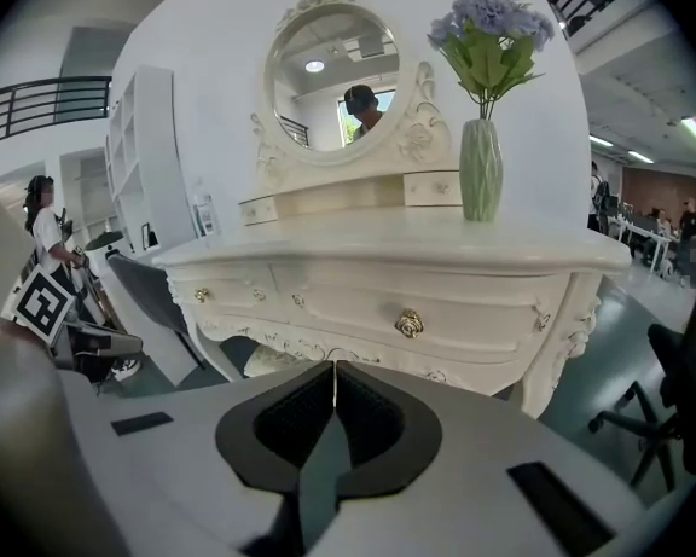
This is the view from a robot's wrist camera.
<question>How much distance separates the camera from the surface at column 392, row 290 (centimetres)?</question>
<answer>19.7</answer>
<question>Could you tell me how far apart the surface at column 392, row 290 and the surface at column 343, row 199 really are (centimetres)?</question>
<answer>42.5</answer>
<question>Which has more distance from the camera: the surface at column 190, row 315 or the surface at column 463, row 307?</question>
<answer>surface at column 190, row 315</answer>
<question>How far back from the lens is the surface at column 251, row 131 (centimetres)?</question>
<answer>52.6</answer>
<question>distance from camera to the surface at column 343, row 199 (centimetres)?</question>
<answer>53.3</answer>
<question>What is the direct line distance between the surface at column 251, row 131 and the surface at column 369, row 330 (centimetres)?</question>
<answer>78.9</answer>
